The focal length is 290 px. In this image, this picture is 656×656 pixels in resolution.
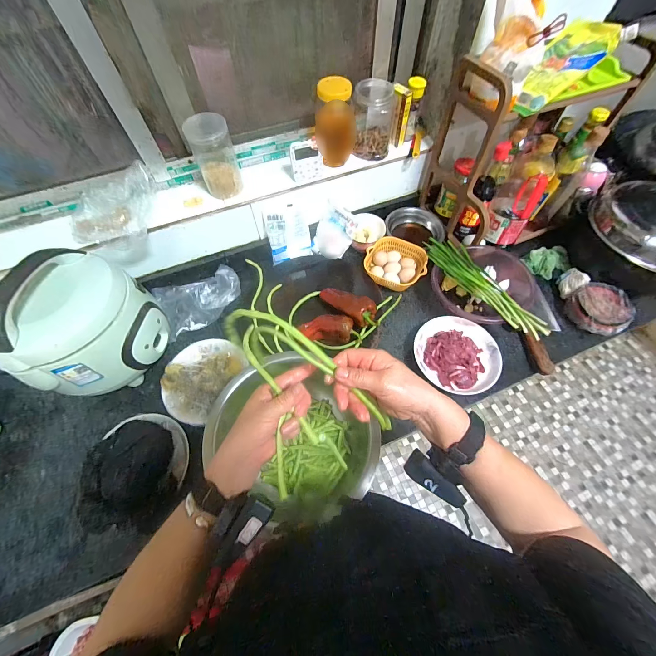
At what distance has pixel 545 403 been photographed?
4.507ft

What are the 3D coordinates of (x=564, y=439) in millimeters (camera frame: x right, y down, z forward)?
(1061, 500, 1296)

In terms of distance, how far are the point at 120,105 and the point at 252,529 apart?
733 mm

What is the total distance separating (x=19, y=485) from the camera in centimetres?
57.0

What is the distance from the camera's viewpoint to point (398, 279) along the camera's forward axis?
743 mm

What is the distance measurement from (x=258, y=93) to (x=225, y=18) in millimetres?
138

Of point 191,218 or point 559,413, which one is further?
point 559,413

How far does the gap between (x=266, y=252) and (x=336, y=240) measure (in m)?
0.19

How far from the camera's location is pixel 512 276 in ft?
2.33

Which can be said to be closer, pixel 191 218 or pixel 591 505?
pixel 191 218

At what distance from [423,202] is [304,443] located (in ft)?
2.40

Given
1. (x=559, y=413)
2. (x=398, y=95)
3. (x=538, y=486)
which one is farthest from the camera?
(x=559, y=413)

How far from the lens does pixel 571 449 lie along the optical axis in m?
1.28

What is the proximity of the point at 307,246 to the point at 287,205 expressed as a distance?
125 mm

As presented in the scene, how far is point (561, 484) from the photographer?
120.9 cm

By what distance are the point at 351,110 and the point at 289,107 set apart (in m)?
0.23

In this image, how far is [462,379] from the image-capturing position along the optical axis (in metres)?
0.62

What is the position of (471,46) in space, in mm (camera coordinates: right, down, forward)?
(295, -578, 594)

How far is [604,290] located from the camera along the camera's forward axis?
69.1cm

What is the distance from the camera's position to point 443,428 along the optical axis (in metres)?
0.34

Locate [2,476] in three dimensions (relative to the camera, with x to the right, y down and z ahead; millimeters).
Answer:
(-654, 298, 582)

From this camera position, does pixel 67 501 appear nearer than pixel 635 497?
Yes

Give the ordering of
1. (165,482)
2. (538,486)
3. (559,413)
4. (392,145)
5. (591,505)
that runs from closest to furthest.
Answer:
(538,486) < (165,482) < (392,145) < (591,505) < (559,413)
